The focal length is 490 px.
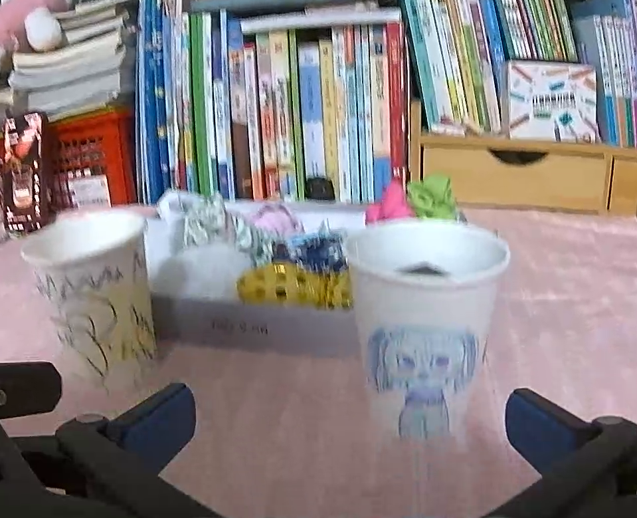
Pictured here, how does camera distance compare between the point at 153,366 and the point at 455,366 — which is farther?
the point at 153,366

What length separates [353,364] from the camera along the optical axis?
279 millimetres

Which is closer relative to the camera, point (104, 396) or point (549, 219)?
point (104, 396)

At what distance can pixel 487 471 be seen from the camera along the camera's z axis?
196mm

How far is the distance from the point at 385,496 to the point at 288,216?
0.890 feet

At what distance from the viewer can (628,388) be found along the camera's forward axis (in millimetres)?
235

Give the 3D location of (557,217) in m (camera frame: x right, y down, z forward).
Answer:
(0.274, -0.049, 0.524)

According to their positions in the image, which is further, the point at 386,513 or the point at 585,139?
the point at 585,139

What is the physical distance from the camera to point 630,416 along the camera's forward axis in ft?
0.70

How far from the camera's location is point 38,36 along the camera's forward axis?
0.55m

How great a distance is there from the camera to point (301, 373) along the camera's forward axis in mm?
273

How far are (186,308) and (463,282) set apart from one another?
6.97 inches

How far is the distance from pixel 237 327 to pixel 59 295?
0.11 meters

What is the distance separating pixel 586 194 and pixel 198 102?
503 millimetres

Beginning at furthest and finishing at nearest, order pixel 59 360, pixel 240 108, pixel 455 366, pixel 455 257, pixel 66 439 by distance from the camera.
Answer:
pixel 240 108
pixel 59 360
pixel 455 257
pixel 455 366
pixel 66 439

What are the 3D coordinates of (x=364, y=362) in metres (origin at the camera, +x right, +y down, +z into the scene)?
(0.021, 0.048, 0.225)

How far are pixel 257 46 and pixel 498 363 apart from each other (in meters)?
0.49

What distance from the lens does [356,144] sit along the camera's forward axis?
0.62 m

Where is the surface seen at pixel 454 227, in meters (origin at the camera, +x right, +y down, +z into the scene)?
(0.067, -0.016, 0.237)

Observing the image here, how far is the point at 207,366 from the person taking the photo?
28.2 cm

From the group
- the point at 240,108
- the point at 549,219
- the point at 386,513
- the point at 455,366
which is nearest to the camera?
the point at 386,513

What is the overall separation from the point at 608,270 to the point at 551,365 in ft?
0.56

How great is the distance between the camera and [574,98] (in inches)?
20.38
